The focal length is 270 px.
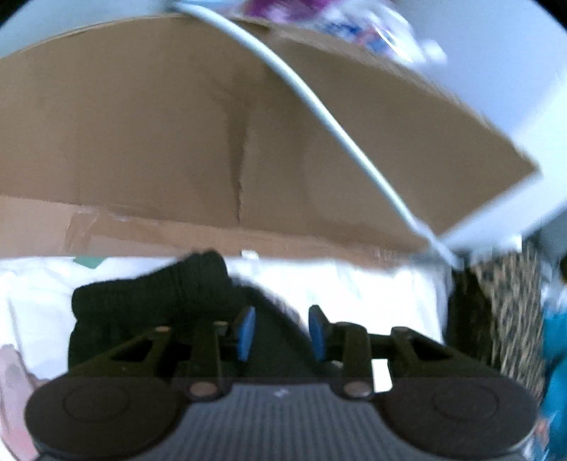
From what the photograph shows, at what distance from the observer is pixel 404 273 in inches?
11.86

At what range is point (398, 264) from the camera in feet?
0.997

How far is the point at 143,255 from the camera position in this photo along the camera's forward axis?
0.834ft

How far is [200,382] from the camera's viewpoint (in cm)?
5.8

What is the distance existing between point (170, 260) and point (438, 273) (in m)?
0.338

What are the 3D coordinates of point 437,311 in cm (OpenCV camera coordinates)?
(19.5, 9.3, 29.0)

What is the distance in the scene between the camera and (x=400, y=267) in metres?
0.303

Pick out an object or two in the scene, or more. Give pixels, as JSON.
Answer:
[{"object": "black garment", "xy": [149, 301]}]

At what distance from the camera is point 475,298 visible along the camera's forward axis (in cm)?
27.0

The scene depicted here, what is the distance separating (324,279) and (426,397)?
23.3 centimetres

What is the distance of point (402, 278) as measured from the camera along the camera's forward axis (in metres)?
0.298

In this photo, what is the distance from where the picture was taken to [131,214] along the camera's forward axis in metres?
0.271

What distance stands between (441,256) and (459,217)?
7.8 centimetres

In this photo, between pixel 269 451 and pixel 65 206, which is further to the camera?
pixel 65 206

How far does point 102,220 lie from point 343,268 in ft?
0.943

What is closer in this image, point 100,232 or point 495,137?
point 495,137

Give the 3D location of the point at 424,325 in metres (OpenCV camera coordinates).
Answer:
(0.168, 0.105, 0.277)
